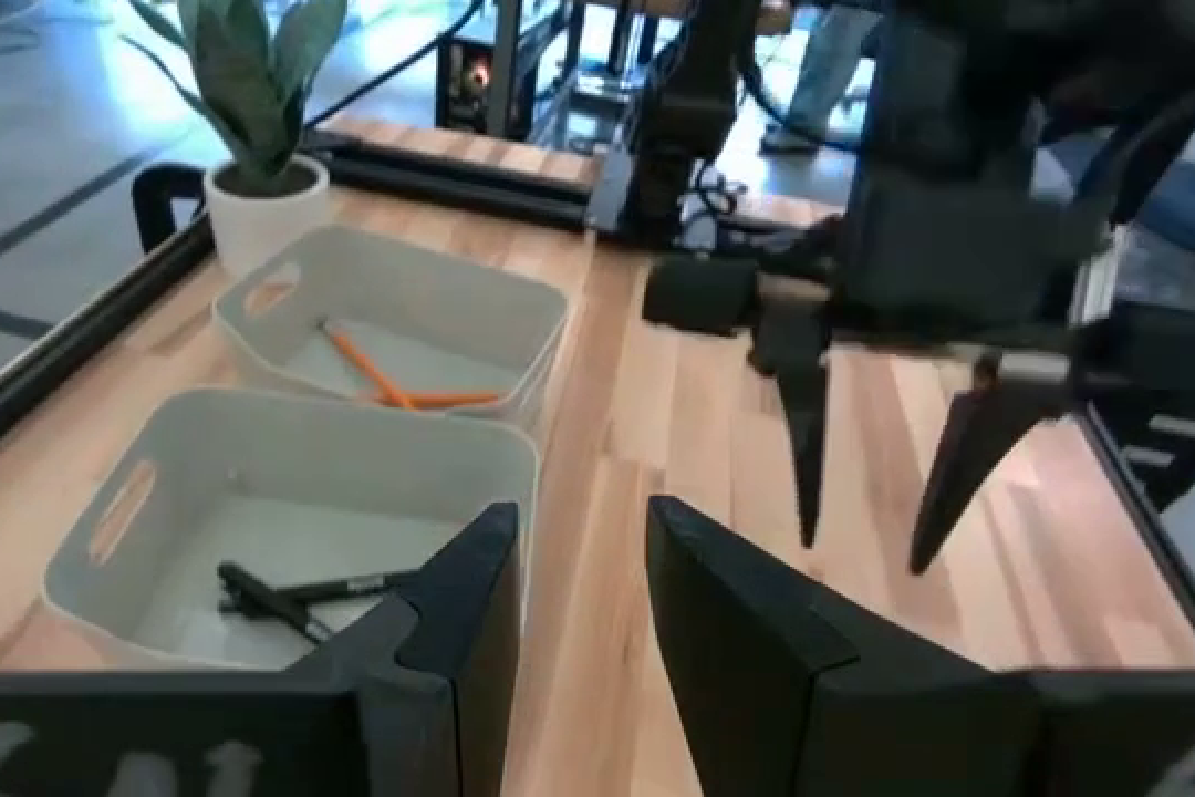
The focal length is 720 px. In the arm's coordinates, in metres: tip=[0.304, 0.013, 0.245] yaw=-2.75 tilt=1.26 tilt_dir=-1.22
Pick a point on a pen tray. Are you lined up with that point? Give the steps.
Pen tray: pixel (302, 488)
Spot straight below the gripper: below the image
Gap right in the image ≈ -0.104 m
Gap up in the image ≈ 0.219 m
Image right, in the arm's axes = (cos(yaw), sin(yaw)) = (cos(-2.75), sin(-2.75)) = (-0.924, -0.382)
Image up, in the arm's axes = (-sin(yaw), cos(yaw)) = (0.382, -0.924)
Move = gap right · image right + gap up · image up = -0.104 · (-0.924, -0.382) + 0.219 · (0.382, -0.924) = (0.180, -0.163) m
Goal = tip + move = (0.304, 0.013) + (0.180, -0.163) = (0.484, -0.150) m
Distance to move = √(0.180² + (-0.163)²) = 0.243 m
Lined up (within 0.02 m)? 0.243 ≥ 0.02, so no
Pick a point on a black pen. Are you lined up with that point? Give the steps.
Black pen: pixel (257, 598)
Spot straight below the gripper: below the image
Gap right in the image ≈ -0.109 m
Gap up in the image ≈ 0.145 m
Image right, in the arm's axes = (cos(yaw), sin(yaw)) = (cos(-2.75), sin(-2.75)) = (-0.924, -0.382)
Image up, in the arm's axes = (-sin(yaw), cos(yaw)) = (0.382, -0.924)
Move = gap right · image right + gap up · image up = -0.109 · (-0.924, -0.382) + 0.145 · (0.382, -0.924) = (0.156, -0.092) m
Goal = tip + move = (0.304, 0.013) + (0.156, -0.092) = (0.460, -0.079) m
Distance to move = √(0.156² + (-0.092)²) = 0.181 m
Lined up (within 0.02 m)? 0.181 ≥ 0.02, so no
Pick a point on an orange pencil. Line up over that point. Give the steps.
Orange pencil: pixel (341, 342)
Spot straight below the gripper: below the image
Gap right in the image ≈ -0.109 m
Gap up in the image ≈ 0.367 m
Image right, in the arm's axes = (cos(yaw), sin(yaw)) = (cos(-2.75), sin(-2.75)) = (-0.924, -0.382)
Image up, in the arm's axes = (-sin(yaw), cos(yaw)) = (0.382, -0.924)
Move = gap right · image right + gap up · image up = -0.109 · (-0.924, -0.382) + 0.367 · (0.382, -0.924) = (0.241, -0.297) m
Goal = tip + move = (0.304, 0.013) + (0.241, -0.297) = (0.545, -0.284) m
Distance to move = √(0.241² + (-0.297)²) = 0.382 m
Lined up before the move (within 0.02 m)? 0.382 ≥ 0.02, so no
